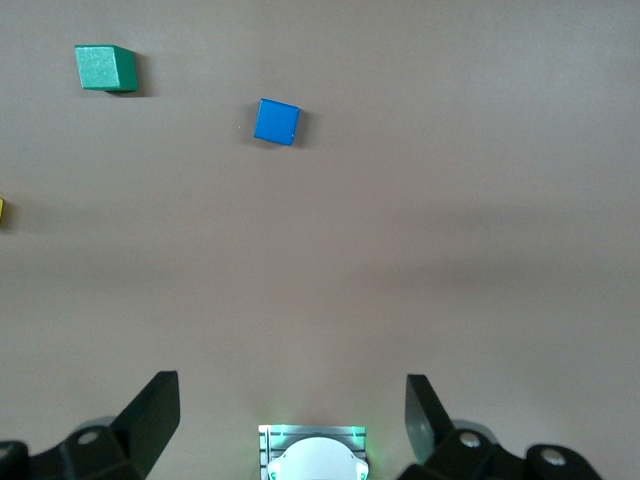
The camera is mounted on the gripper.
How wide do my fingers need to spread to hold the blue block located at <276, 120> in cm?
roughly 4.9 centimetres
